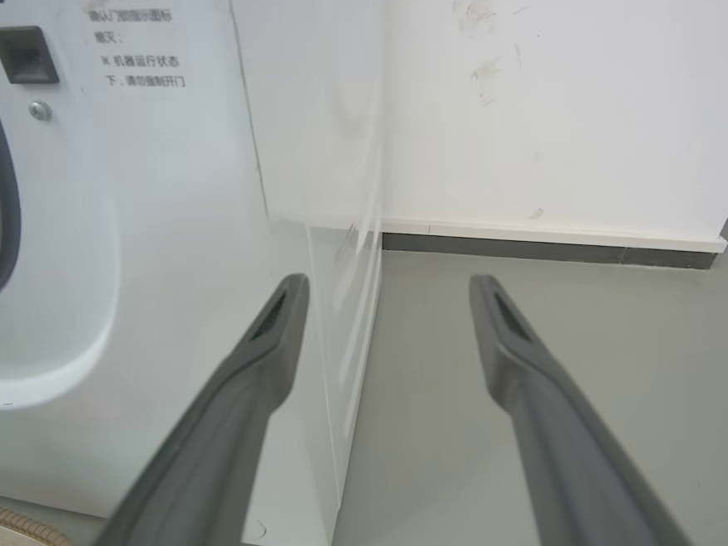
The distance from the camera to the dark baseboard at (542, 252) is 82 centimetres.
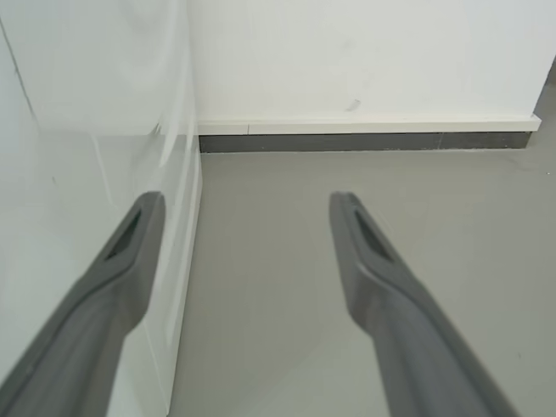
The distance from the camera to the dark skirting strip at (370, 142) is 87 centimetres.
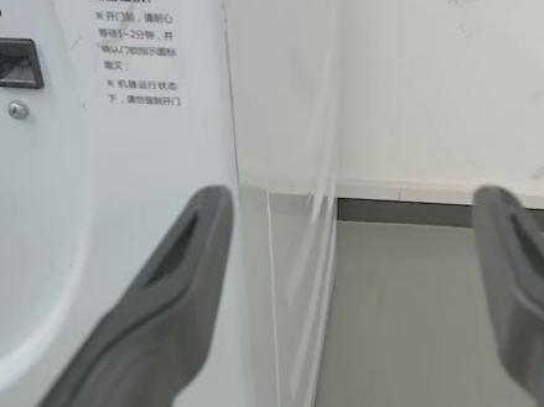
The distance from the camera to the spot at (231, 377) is 33 centimetres.
